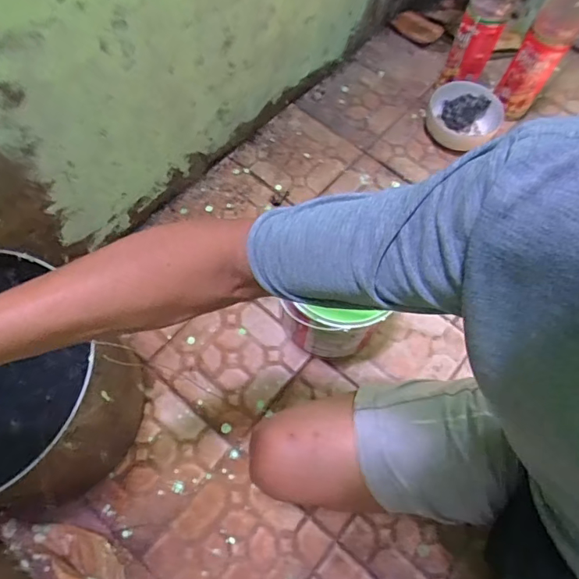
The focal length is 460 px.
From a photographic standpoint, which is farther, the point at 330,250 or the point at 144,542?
the point at 144,542

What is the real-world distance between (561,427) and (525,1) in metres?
1.128

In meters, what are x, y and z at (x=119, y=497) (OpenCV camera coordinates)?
(-0.254, 0.311, 0.688)

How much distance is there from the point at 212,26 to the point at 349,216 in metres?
0.563

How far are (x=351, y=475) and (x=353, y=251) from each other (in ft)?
1.073

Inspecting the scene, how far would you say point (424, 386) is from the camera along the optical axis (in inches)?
21.44

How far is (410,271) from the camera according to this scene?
248 mm

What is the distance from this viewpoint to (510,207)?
19.9 cm

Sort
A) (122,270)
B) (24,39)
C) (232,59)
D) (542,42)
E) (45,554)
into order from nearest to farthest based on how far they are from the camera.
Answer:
(122,270), (24,39), (45,554), (232,59), (542,42)

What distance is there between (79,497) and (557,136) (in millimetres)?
751

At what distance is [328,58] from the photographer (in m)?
1.003

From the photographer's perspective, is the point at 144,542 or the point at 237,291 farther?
the point at 144,542

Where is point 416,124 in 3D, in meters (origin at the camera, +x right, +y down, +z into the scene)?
(0.279, -0.363, 1.011)

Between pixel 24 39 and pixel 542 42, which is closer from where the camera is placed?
pixel 24 39

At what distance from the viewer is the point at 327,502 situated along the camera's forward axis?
1.665ft

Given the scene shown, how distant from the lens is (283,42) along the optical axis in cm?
85.9

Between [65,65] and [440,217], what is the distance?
0.517 meters

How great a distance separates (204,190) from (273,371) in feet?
1.258

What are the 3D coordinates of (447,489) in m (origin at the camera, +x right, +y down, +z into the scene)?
(0.169, 0.215, 0.493)

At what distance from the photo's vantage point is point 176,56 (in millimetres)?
667

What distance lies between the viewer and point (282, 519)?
68.2 centimetres

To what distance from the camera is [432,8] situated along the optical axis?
1.150 meters

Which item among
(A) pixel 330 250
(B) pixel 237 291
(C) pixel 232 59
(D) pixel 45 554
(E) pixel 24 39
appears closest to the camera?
(A) pixel 330 250
